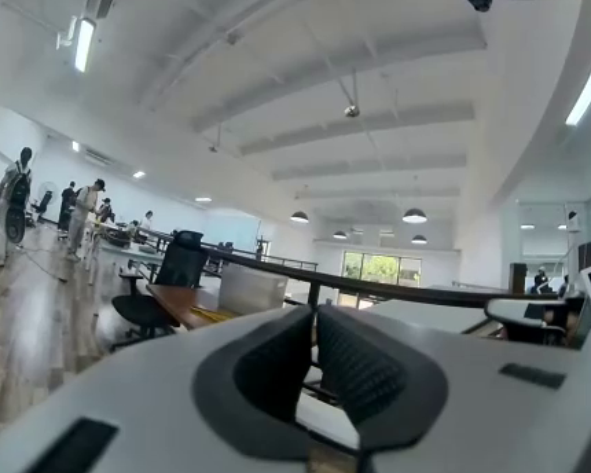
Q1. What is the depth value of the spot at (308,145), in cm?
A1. Approx. 444.3 cm.

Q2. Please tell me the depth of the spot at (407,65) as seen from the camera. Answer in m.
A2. Approx. 1.820 m.

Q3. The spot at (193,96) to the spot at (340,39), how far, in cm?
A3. Approx. 286.2 cm.

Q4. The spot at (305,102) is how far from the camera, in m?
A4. Approx. 3.179 m.

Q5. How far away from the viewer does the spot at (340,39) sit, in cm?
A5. Approx. 182.6 cm.

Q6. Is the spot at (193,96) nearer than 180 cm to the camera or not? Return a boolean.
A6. False

